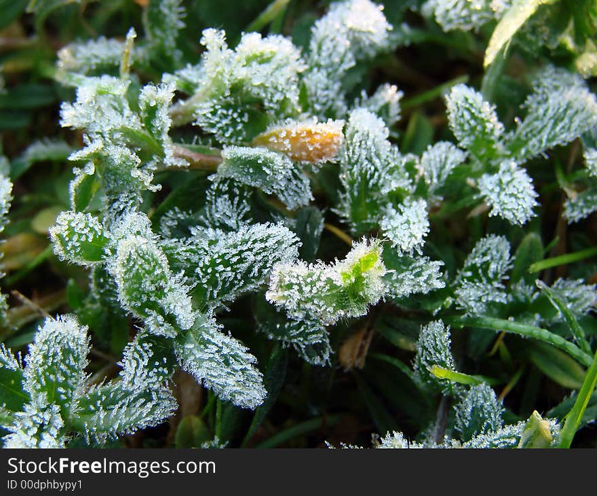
1. How far is the spot at pixel <307, 85> from where the picture was taken, in cm?
Roughly 10.2 cm.
2. Find the real distance, not the image one, between the spot at pixel <307, 85> and the green leaf at <270, 386>. Measure in cm.
Roughly 3.4 cm.
3. Estimate how far from the lens the green leaf at <270, 386> is. Measure in cm.
Roughly 9.7 cm.
4. distance camera the spot at pixel <214, 57>
Measure in cm.
Roughly 9.5 cm.
5. Depth to the spot at pixel <296, 110>, please. Measure in cm.
Roughly 9.9 cm.
6. What's the spatial distance between the spot at pixel <296, 110> and the plant stem at <525, 333>, in cm?
Roughly 3.4 cm.
